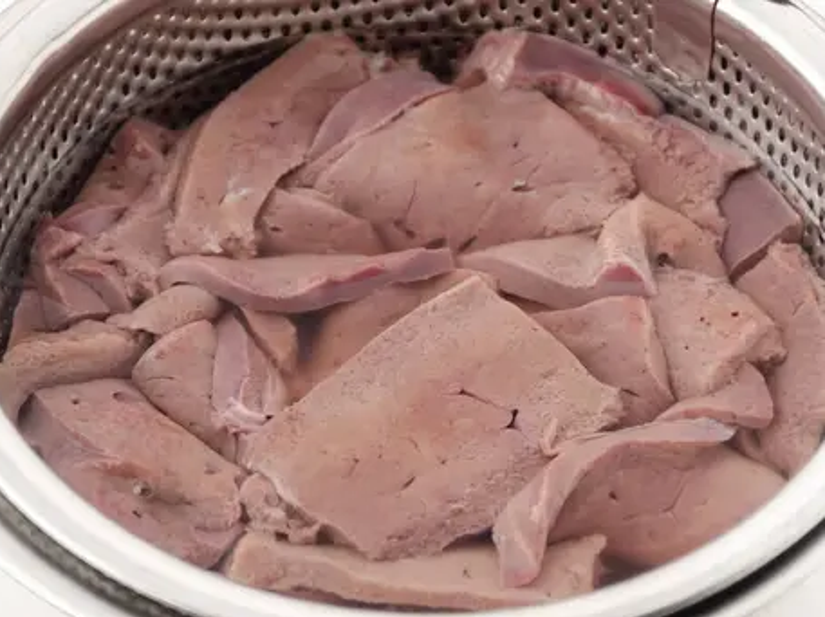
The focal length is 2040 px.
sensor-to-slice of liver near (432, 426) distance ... 17.9 inches.
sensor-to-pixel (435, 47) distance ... 21.8 inches.
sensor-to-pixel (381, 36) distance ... 21.7 inches.
